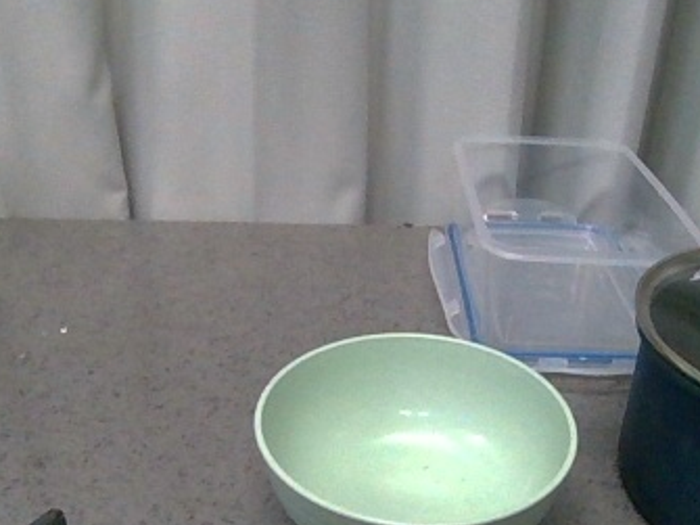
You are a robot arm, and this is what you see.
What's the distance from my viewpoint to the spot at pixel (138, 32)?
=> about 64.6 cm
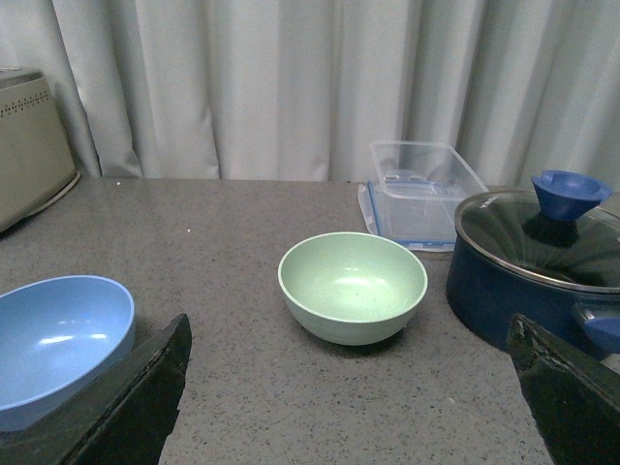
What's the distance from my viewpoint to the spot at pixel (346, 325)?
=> about 30.4 cm
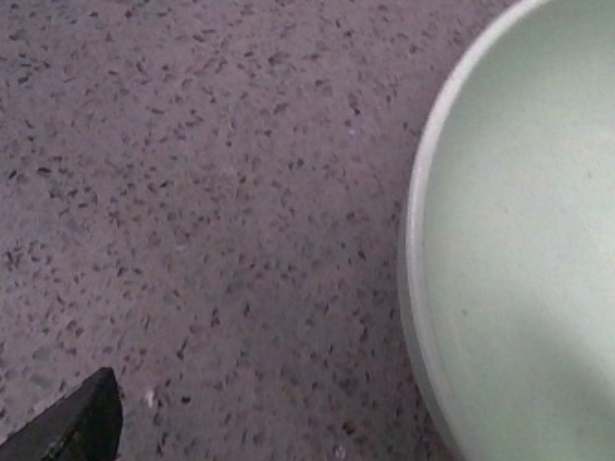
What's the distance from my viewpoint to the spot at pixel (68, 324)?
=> about 16.5 cm
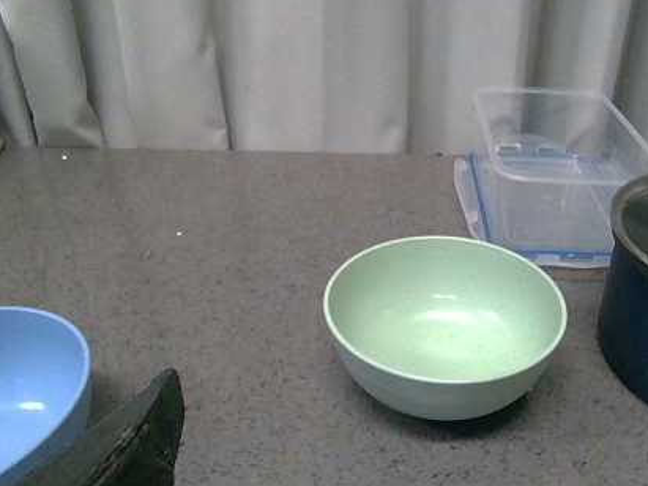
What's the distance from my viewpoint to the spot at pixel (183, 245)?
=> about 54.1 cm
